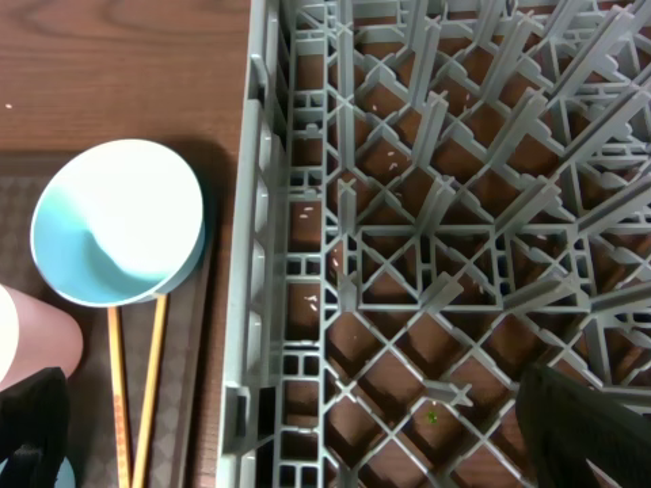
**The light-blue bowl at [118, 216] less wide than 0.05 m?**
No

